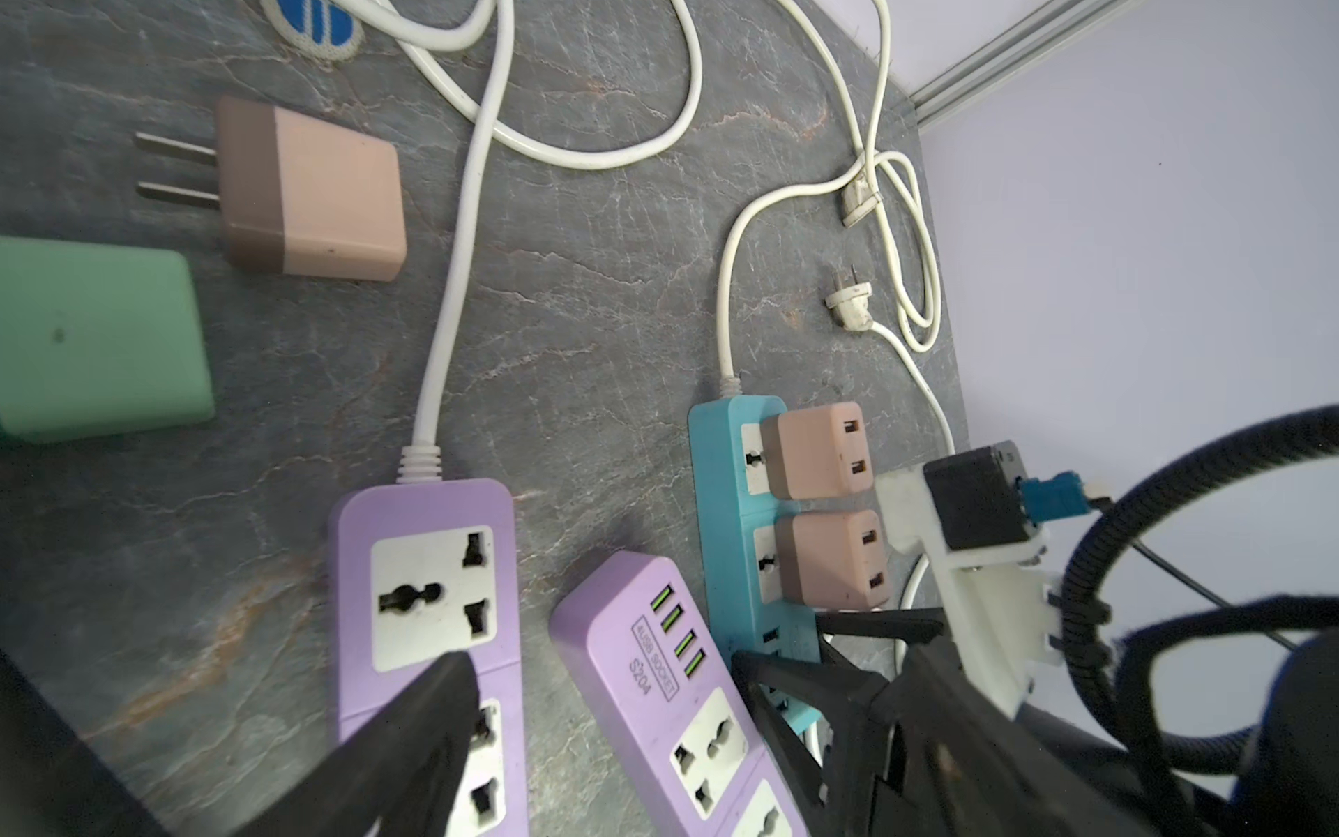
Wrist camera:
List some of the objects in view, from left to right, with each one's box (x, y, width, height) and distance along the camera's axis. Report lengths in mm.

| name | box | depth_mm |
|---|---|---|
| purple power strip | [329, 479, 200, 358] | 139 |
| white power plug | [371, 526, 126, 146] | 144 |
| purple power strip | [550, 551, 254, 286] | 181 |
| white power plug | [669, 687, 79, 133] | 199 |
| blue power strip | [688, 395, 131, 337] | 233 |
| white power plug | [824, 282, 51, 50] | 347 |
| white power plug | [842, 172, 37, 56] | 390 |

